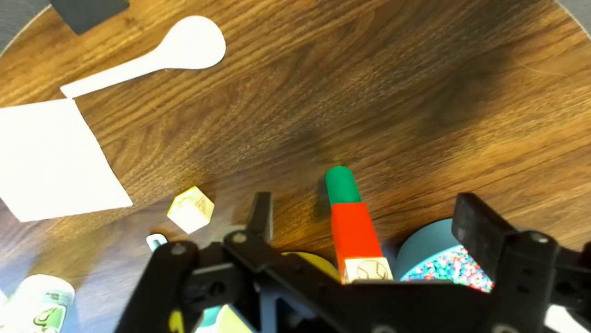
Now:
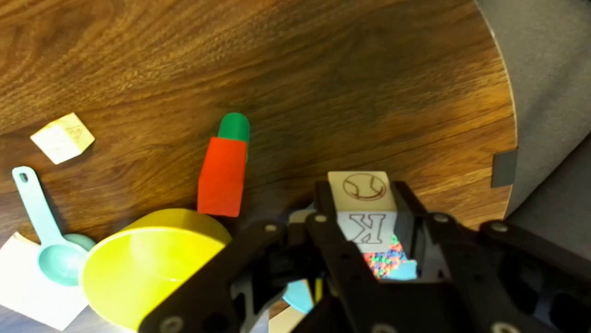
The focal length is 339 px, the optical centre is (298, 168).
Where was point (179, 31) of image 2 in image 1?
[287, 106]
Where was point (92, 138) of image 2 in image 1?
[212, 205]
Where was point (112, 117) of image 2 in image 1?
[228, 185]
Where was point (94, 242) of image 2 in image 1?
hidden
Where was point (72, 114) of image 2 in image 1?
[194, 187]
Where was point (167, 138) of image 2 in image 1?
[276, 195]
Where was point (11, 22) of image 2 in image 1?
[143, 123]
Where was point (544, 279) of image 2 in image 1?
on the gripper
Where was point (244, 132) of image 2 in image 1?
[354, 188]
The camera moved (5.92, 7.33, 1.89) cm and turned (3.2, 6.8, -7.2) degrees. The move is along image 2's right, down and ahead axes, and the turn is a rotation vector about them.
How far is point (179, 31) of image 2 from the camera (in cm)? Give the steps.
In image 1: (287, 106)
Lens distortion: small
Corrected for the turn = (287, 106) rotated by (-3.2, -6.8, 7.2) degrees = (253, 121)
Shift in y = 121 - 31 = 90 px
Pixels from centre = 121 - 168 = -47 px
Depth = (focal length * move down - pixels from centre * move ahead) / shift = (339 * 7.33 - (-47) * 1.89) / 90 = (2484.87 - (-88.83)) / 90 = 2573.7 / 90 = 28.6 cm
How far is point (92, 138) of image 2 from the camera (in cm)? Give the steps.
In image 1: (212, 205)
Lens distortion: small
Corrected for the turn = (212, 205) rotated by (-3.2, -6.8, 7.2) degrees = (162, 212)
Shift in y = 212 - 138 = 74 px
Pixels from centre = 212 - 168 = 44 px
Depth = (focal length * move down - pixels from centre * move ahead) / shift = (339 * 7.33 - 44 * 1.89) / 74 = (2484.87 - 83.16) / 74 = 2401.71 / 74 = 32.5 cm
